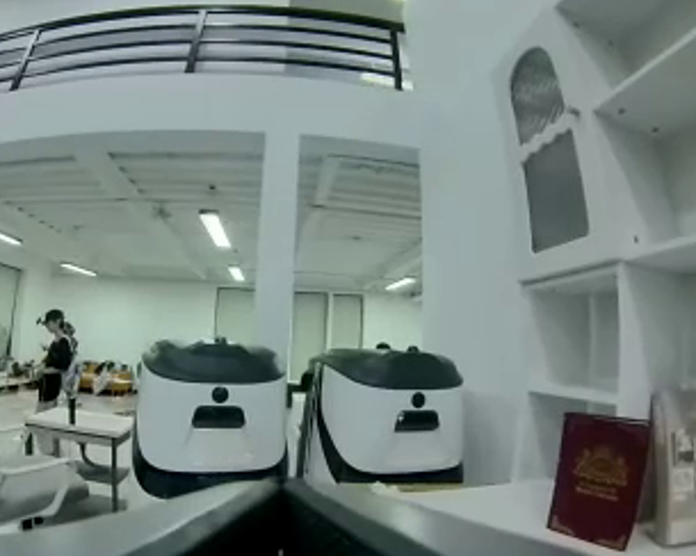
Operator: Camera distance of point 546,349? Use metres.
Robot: About 0.831 m.
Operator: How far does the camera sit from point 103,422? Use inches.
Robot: Roughly 73.5 in from the viewpoint.
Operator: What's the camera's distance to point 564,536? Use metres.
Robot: Maybe 0.500 m.
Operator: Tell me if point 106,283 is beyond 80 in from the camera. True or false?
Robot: True
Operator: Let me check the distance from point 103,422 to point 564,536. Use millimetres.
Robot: Somewhere around 2543 mm.
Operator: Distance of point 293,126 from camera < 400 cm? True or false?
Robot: True
